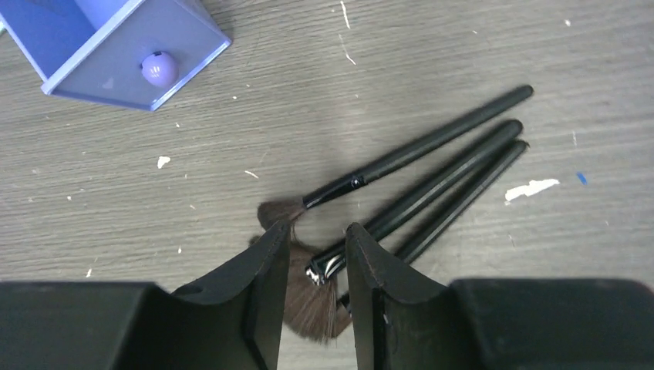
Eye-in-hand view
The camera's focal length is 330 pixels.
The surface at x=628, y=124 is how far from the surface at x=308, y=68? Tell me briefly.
~7.2 inches
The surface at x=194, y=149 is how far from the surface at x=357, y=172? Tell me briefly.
~4.3 inches
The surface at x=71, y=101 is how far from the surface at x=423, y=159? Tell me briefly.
~9.7 inches
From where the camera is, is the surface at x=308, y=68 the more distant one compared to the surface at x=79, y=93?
Yes
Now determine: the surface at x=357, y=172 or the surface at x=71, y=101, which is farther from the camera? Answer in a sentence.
The more distant is the surface at x=71, y=101.
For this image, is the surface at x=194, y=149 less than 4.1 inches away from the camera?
No
